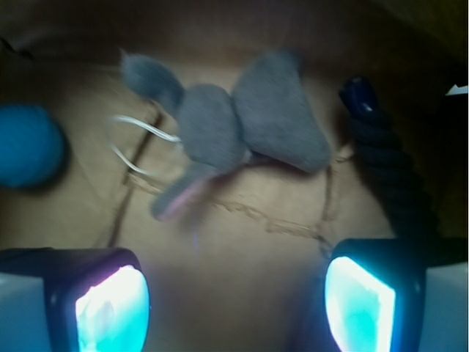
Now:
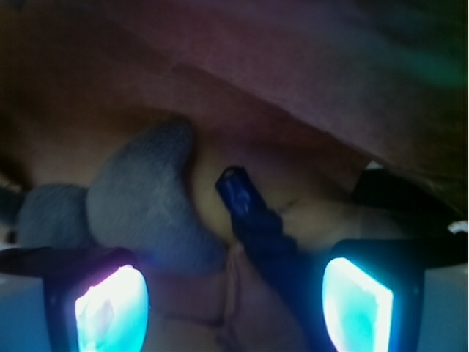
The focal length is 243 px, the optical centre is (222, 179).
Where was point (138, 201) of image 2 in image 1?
[280, 88]
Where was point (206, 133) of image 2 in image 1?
[311, 61]
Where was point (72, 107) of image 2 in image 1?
[201, 42]
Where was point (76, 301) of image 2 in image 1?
on the gripper
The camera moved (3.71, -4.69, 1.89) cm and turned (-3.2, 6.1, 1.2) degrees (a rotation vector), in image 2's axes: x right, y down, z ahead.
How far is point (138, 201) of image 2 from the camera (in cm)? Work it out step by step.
Match in image 1: (280, 88)
Lens distortion: small
Corrected for the turn = (280, 88) rotated by (3.2, -6.1, -1.2) degrees = (252, 73)
Disparity in y = 73 - 201 = -128 px
Pixels from centre = 73 - 179 = -106 px
Depth = (focal length × move down - pixels from centre × move ahead) / disparity = (243 × (-4.69) - (-106) × 1.89) / (-128) = (-1139.67 - (-200.34)) / (-128) = -939.33 / (-128) = 7.3 cm
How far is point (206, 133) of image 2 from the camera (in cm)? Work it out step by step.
Match in image 1: (311, 61)
Lens distortion: small
Corrected for the turn = (311, 61) rotated by (3.2, -6.1, -1.2) degrees = (282, 46)
Disparity in y = 46 - 133 = -87 px
Pixels from centre = 46 - 179 = -133 px
Depth = (focal length × move down - pixels from centre × move ahead) / disparity = (243 × (-4.69) - (-133) × 1.89) / (-87) = (-1139.67 - (-251.37)) / (-87) = -888.3 / (-87) = 10.2 cm
